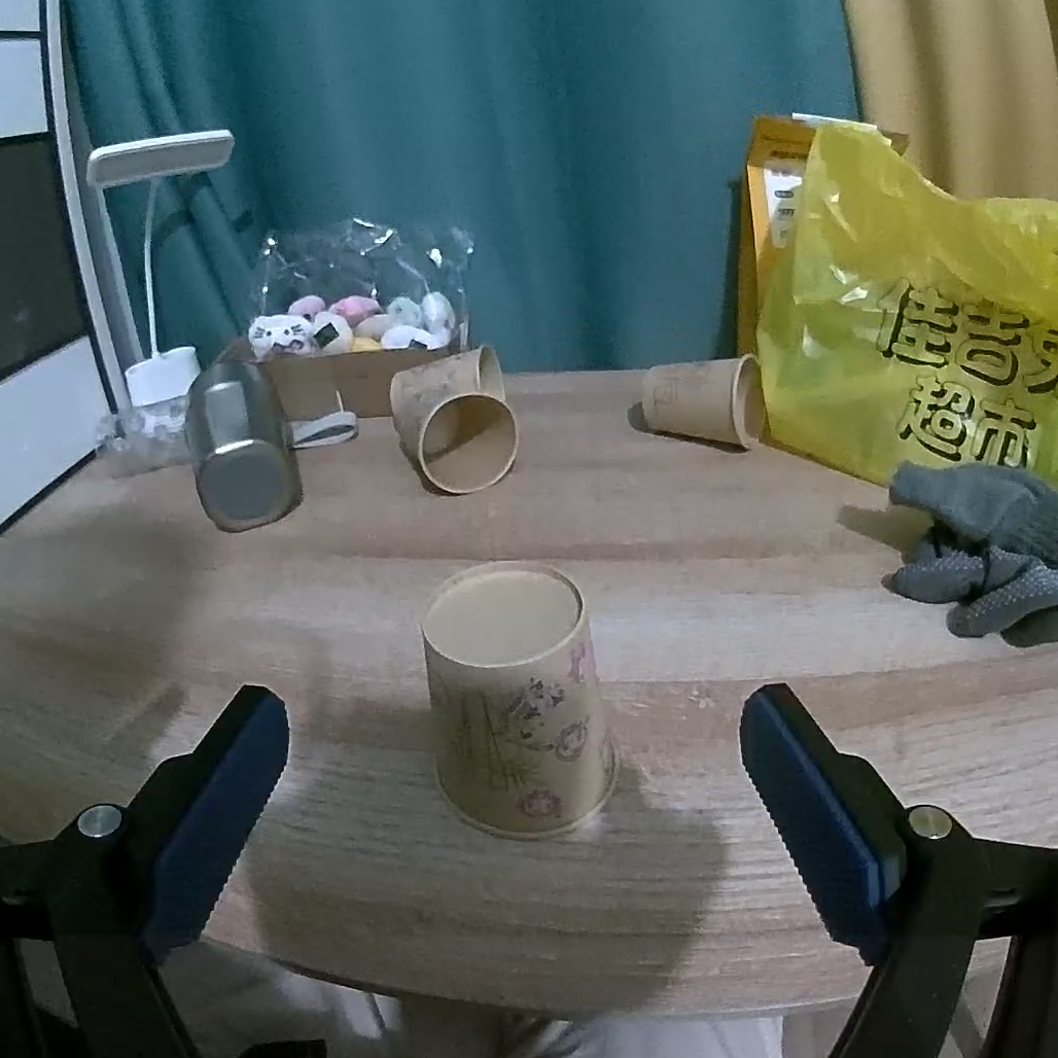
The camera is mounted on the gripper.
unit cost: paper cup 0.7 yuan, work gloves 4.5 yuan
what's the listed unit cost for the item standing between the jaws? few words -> 0.7 yuan
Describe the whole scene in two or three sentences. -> A two-jaw gripper is open over a wood-grain table with an upside-down paper cup between its jaws. Behind it are more paper cups on their sides, a metal bottle-like container, a white lamp, a bag of small plush-looking items, a yellow plastic bag and grey gloves. Teal and yellow curtains hang in the background.
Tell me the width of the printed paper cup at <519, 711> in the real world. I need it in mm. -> 56 mm
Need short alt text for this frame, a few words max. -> Gripper facing an upside-down paper cup
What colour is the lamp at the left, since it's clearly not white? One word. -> White
